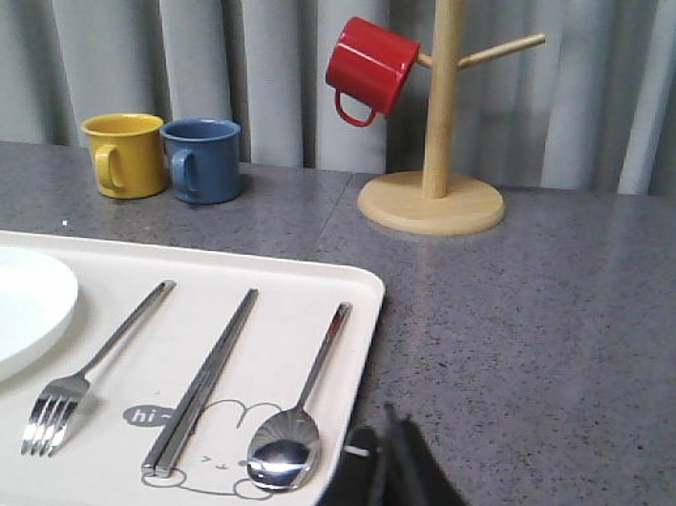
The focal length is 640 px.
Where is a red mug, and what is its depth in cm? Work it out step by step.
Position in the image: (371, 59)
Edge pixels: (330, 57), (399, 90)
Span in the image = sqrt((399 - 330)**2 + (90 - 57)**2) = 76 px
Real span ~ 6.8 cm
Distance = focal length * real span / span in the image = 640 * 6.8 / 76 = 57.3 cm
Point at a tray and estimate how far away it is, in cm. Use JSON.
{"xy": [89, 487], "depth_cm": 32.0}
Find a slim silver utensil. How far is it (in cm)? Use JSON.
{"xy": [55, 405], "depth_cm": 35.0}
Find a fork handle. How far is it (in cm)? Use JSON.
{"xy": [168, 284], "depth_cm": 49.2}
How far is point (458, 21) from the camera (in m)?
0.561
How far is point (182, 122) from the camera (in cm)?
64.9
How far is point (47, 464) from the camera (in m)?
0.332
